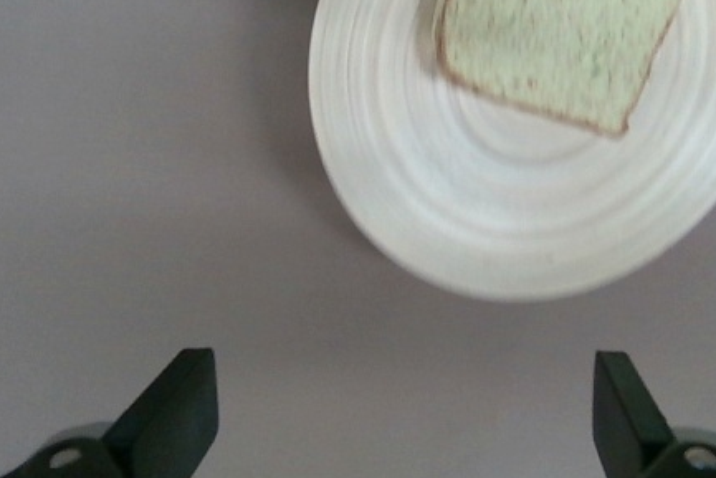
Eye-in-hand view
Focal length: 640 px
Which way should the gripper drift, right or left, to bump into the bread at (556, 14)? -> right
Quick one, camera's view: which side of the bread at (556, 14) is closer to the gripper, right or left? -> left
